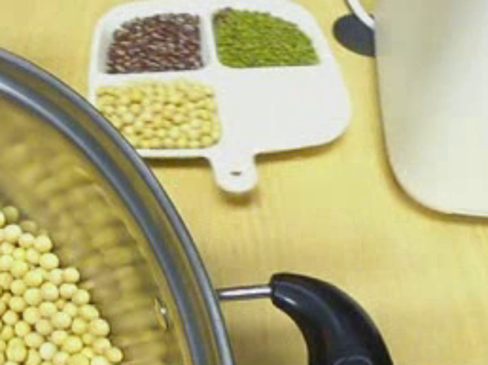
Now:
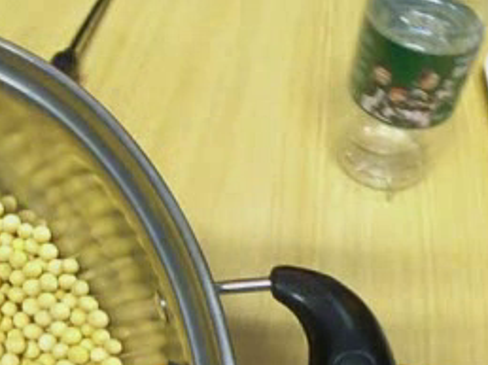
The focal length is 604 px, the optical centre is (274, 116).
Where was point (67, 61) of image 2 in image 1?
out of view
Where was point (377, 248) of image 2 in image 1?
out of view
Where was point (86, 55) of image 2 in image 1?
out of view
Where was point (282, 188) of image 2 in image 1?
out of view
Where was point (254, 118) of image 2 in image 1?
out of view
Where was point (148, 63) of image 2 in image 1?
out of view
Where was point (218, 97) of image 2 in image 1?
out of view
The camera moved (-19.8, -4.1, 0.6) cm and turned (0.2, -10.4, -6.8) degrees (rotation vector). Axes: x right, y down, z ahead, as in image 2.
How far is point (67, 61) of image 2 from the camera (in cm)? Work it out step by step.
In image 1: out of view, so can't triangulate
Estimated depth: about 39.8 cm
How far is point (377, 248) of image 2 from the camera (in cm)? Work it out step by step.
In image 1: out of view, so can't triangulate
Estimated depth: about 32.9 cm
